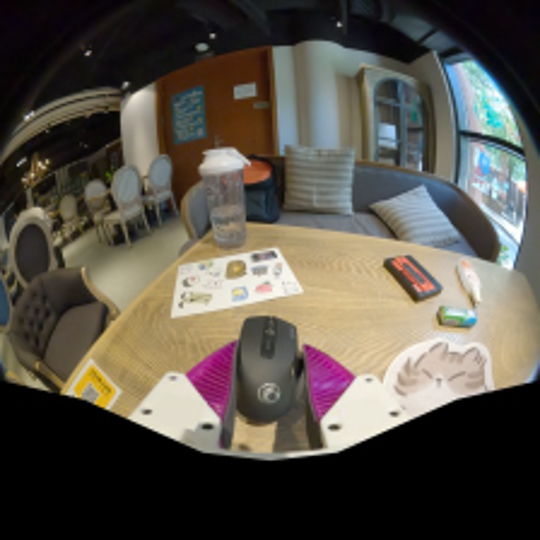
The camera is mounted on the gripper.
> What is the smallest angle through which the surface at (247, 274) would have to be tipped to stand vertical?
90 degrees
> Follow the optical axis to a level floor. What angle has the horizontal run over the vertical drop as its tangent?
55 degrees
